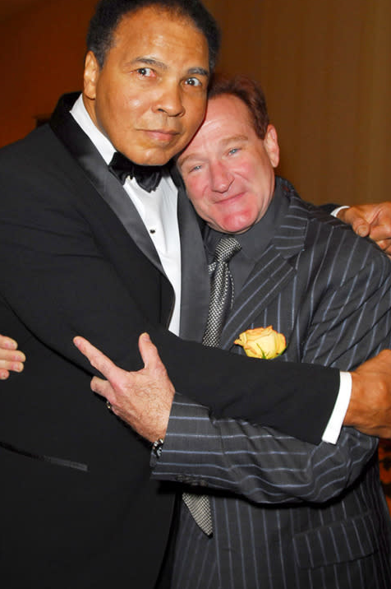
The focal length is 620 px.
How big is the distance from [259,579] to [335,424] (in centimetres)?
44

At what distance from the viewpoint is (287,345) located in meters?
1.50

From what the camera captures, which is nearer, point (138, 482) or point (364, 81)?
point (138, 482)

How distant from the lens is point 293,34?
212 inches

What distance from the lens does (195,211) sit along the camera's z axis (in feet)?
6.16

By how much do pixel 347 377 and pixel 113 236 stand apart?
61 centimetres

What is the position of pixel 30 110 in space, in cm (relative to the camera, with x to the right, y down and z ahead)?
(-290, -323, 1077)

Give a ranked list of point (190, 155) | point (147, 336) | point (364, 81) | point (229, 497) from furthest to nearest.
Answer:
point (364, 81) → point (190, 155) → point (229, 497) → point (147, 336)

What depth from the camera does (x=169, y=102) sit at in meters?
1.42

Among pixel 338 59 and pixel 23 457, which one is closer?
pixel 23 457

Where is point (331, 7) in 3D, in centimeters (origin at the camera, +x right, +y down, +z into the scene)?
(111, -234, 503)

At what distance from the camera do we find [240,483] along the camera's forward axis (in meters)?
1.31

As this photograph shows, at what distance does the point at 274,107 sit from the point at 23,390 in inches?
187

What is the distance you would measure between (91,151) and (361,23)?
161 inches

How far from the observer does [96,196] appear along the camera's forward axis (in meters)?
1.41

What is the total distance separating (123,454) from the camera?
147 cm

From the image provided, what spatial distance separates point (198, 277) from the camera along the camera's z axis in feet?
5.35

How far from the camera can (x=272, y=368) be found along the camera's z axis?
1.30 metres

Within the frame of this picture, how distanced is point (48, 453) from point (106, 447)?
134 millimetres

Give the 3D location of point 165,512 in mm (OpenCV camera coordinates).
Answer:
(-74, 540, 1532)

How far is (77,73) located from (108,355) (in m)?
8.90

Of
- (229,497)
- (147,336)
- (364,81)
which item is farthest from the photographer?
(364,81)

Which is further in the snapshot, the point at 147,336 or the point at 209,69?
the point at 209,69
